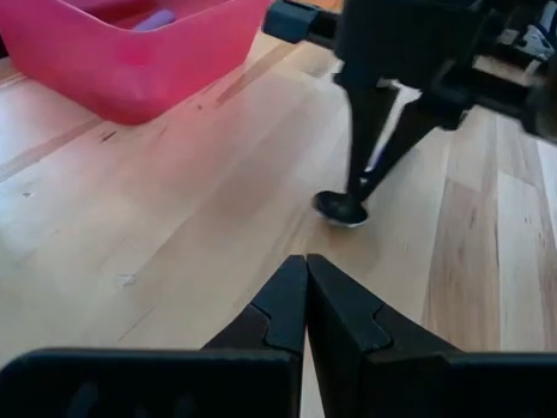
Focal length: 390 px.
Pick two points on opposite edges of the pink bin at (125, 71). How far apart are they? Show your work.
Physical span ≈ 17.7 cm
Edge pixels: (11, 55), (246, 55)
Span in pixels = 246 - 11 = 235 px
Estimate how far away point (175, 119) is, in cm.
27.0
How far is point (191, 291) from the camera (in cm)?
18.0
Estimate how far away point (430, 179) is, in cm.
29.9
